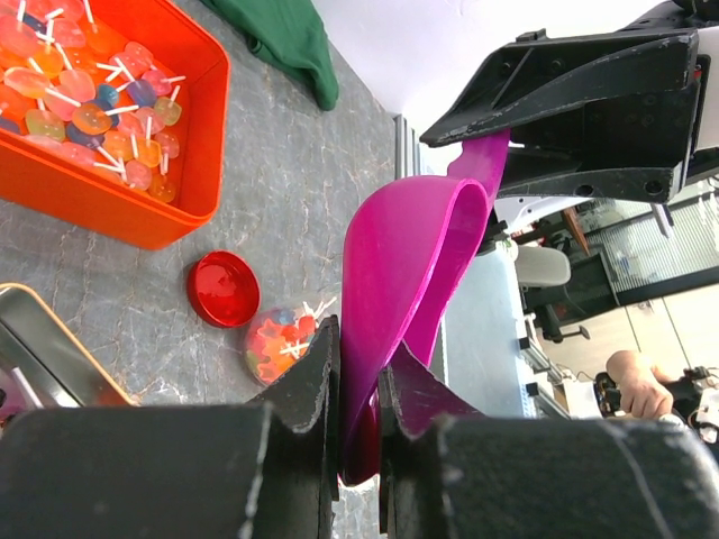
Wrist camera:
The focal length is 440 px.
Operator: If you measured straight from the spot at pixel (76, 171) to the spot at pixel (178, 432) with a ruler, what would you get? Use a full sentence.
Robot: The distance from the spot at pixel (76, 171) to the spot at pixel (178, 432) is 26.6 centimetres.
Operator: Roughly how much farther back than the spot at pixel (76, 171) is the spot at pixel (98, 94)? Use a full sentence.
Robot: The spot at pixel (98, 94) is more remote from the camera than the spot at pixel (76, 171) by 7.8 centimetres.
Operator: So how far away from us is the spot at pixel (242, 387) in this picture? Use a full sentence.
Robot: The spot at pixel (242, 387) lies at roughly 35.7 centimetres from the camera.
Operator: How far off is the spot at pixel (243, 122) from the spot at pixel (362, 329)? Use a full sentence.
Robot: Going straight from the spot at pixel (362, 329) to the spot at pixel (243, 122) covers 41.0 centimetres.
Operator: Give the depth of the spot at pixel (178, 432) relative to the camera. Use a full sentence.
Robot: In this image, the depth of the spot at pixel (178, 432) is roughly 3.3 centimetres.
Operator: Roughly how far is the spot at pixel (242, 387) from the spot at pixel (37, 218) in the actual scene? Use a full sentence.
Robot: The distance separating the spot at pixel (242, 387) and the spot at pixel (37, 218) is roughly 18.6 centimetres.
Operator: Give me the depth of the spot at pixel (362, 329). Use a full sentence.
Robot: Along the camera's viewing axis, the spot at pixel (362, 329) is 11.3 centimetres out.
